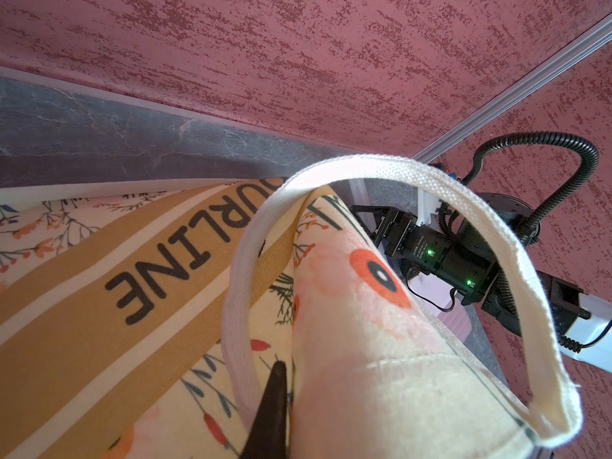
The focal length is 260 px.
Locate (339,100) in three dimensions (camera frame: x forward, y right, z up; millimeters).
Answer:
(505, 65, 237)

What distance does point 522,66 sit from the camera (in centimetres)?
59.7

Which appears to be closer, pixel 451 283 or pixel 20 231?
pixel 20 231

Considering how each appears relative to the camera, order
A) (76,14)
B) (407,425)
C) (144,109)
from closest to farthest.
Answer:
(407,425)
(76,14)
(144,109)

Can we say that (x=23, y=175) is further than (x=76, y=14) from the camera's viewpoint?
No

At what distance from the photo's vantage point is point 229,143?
42.2 cm

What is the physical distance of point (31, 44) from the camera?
27.6 centimetres

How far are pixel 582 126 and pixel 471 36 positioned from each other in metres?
0.358

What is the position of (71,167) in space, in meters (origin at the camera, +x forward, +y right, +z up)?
(0.274, -0.263, 0.065)

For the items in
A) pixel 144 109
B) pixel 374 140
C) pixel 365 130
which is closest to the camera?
pixel 144 109

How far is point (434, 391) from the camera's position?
2.74 inches

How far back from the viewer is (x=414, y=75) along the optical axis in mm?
507

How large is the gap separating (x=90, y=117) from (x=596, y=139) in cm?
93.1

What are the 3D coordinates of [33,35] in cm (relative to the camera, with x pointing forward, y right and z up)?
(27.1, -30.5, 20.3)

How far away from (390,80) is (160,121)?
41.5 centimetres

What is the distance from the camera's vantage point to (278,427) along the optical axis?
0.064 meters

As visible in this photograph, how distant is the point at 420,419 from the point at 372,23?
0.460 metres

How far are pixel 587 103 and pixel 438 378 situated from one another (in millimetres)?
822

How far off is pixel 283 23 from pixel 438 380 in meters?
0.406

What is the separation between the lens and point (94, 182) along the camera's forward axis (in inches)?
11.08

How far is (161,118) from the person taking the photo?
0.364 m

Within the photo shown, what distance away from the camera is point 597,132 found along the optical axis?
0.577 m

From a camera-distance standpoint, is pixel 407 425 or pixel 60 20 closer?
pixel 407 425
